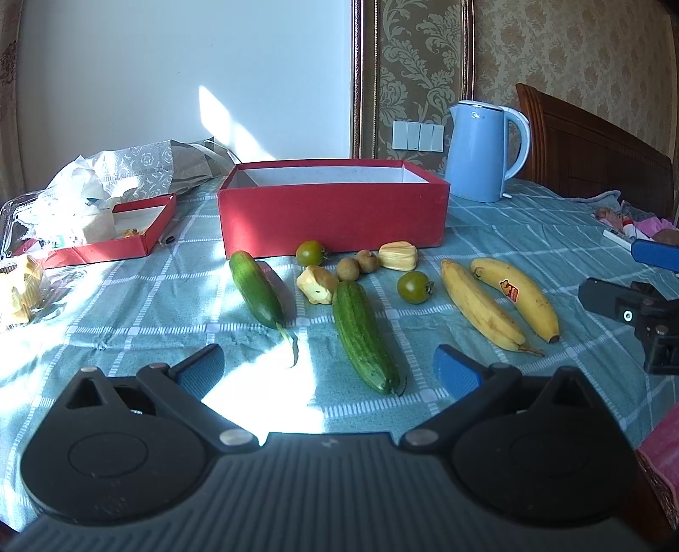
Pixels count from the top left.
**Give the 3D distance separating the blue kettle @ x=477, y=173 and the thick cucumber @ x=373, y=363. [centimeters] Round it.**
59

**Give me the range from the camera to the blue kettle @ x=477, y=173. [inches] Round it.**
25

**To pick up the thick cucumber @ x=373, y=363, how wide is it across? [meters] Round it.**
0.03

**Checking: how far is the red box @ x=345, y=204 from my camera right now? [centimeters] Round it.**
39

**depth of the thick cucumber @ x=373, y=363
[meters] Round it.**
0.23

